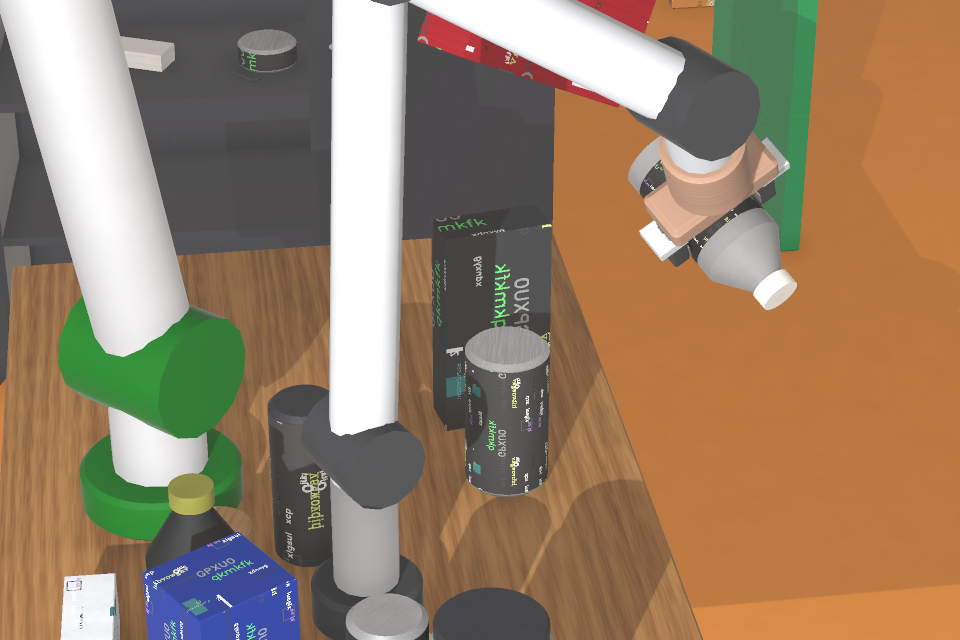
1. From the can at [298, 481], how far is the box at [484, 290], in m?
~0.25 m
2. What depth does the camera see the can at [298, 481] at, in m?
~1.72 m
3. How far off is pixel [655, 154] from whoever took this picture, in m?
~1.73 m
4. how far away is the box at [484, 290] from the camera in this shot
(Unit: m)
~1.87 m
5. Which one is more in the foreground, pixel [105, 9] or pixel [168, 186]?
Pixel [105, 9]
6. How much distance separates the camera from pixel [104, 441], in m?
~1.85 m
